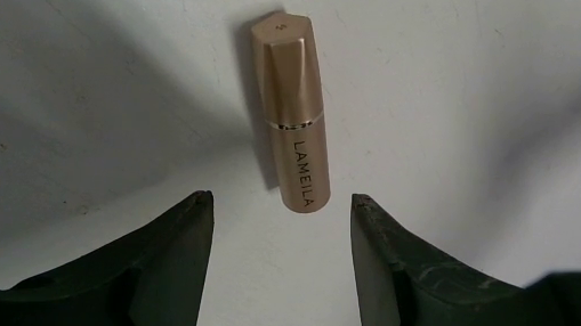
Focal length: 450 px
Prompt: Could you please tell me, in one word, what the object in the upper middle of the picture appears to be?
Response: Lipstick

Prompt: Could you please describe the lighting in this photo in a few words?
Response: Dim, with soft shadows

Prompt: Give me the depth of the rose-gold lipstick near (x=291, y=114). [cm] Round it.
Response: 15 centimetres

Prompt: the rose-gold lipstick near (x=291, y=114), width
[cm] Round it.
Response: 2 centimetres

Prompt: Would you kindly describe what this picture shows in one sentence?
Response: A metallic rose-gold cosmetic tube marked "LAMEILA" lies on a pale surface, with two dark gripper fingers reaching in from the bottom of the view.

